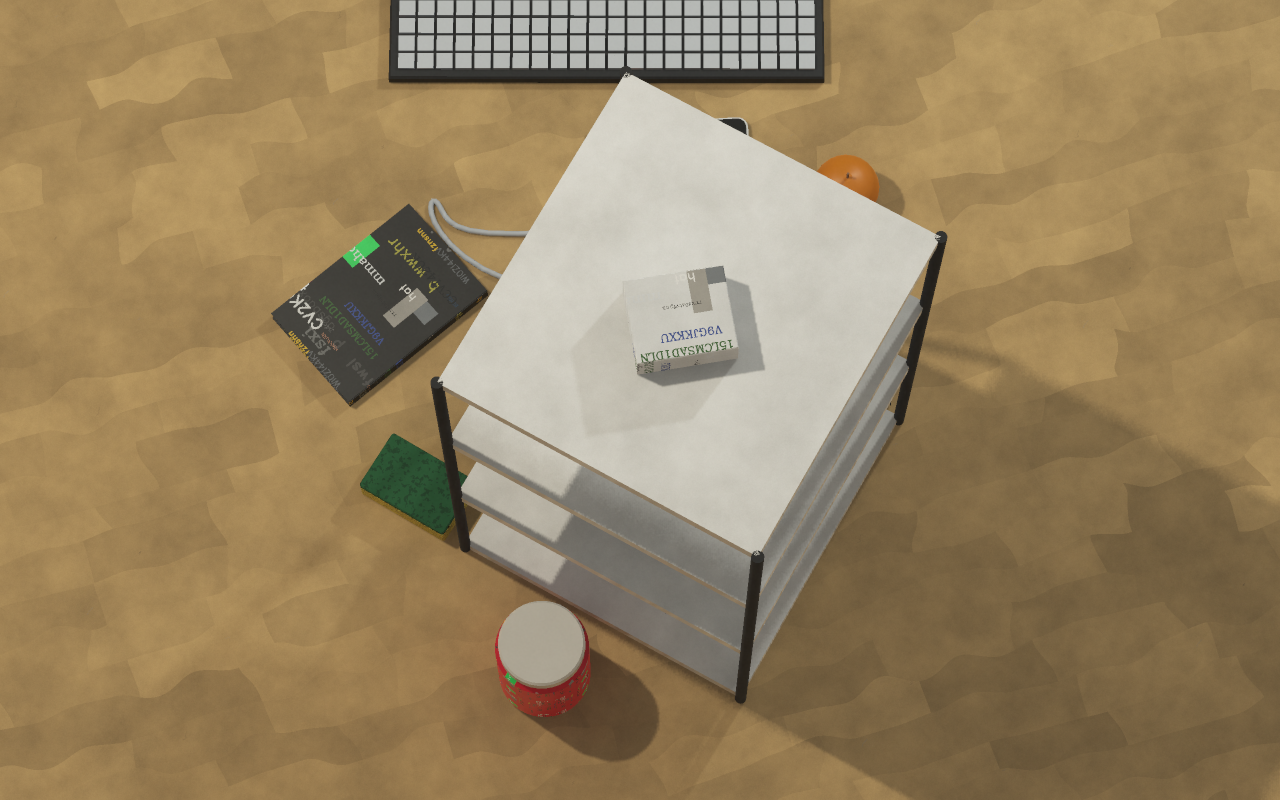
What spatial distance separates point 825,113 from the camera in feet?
11.93

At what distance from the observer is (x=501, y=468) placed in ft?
10.36

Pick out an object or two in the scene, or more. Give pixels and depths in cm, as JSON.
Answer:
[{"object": "jar", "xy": [543, 658], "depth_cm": 334.1}, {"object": "sponge", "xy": [412, 486], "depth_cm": 348.9}]

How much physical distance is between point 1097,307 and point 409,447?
0.69 meters

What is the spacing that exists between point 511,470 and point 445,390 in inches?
6.65

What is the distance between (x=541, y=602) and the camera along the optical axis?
3.36 m

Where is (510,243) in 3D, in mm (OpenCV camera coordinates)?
(-128, -154, 3594)

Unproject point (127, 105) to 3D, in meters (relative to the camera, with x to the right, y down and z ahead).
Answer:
(-0.511, -0.293, 3.637)

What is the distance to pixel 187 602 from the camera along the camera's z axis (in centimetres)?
348.6

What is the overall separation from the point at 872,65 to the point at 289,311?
2.075ft

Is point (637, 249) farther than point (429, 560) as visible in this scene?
No

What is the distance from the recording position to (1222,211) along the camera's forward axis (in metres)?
3.60

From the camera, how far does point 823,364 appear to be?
3008 millimetres

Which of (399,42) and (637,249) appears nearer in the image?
(637,249)

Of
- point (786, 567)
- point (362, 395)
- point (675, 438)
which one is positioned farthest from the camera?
point (362, 395)

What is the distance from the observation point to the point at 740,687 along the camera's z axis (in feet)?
11.13

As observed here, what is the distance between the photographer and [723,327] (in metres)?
2.99

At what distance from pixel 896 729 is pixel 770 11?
736 mm
